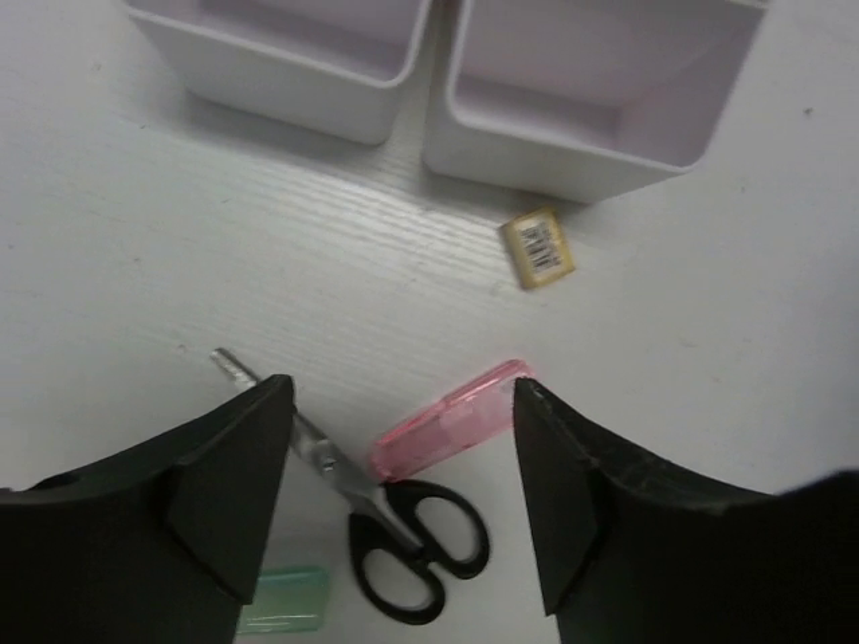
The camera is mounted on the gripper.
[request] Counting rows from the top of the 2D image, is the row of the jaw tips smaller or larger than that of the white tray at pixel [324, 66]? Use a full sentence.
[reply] The row number is larger for the jaw tips.
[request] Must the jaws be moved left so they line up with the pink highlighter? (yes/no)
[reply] no
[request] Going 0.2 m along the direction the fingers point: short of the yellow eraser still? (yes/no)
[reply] no
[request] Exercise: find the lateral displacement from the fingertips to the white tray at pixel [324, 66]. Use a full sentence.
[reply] The arm's lateral step to align the jaws with the white tray at pixel [324, 66] is 0.025 m left.
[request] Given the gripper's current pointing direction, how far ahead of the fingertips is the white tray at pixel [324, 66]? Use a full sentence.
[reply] In the pointing direction, the distance still to close between the jaws and the white tray at pixel [324, 66] is 0.087 m.
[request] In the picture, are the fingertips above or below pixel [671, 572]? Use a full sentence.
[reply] In the picture, the fingertips are above pixel [671, 572].
